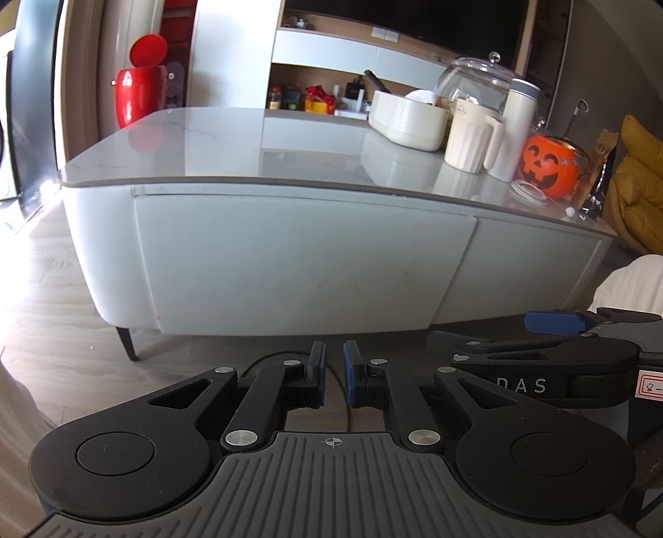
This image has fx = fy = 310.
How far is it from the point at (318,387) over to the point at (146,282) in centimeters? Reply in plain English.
It comes to 35.4 centimeters.

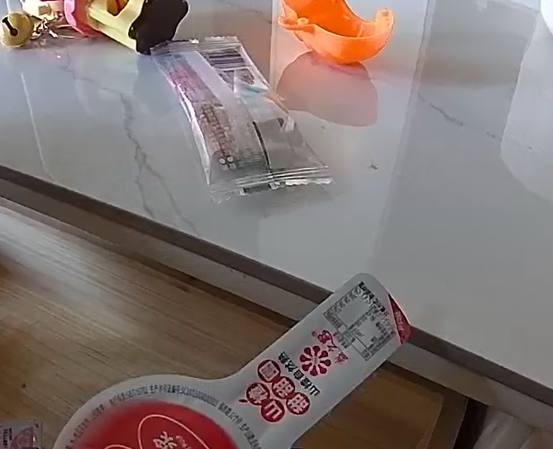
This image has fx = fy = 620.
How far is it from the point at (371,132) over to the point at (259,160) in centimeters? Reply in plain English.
It comes to 5.6 centimeters.

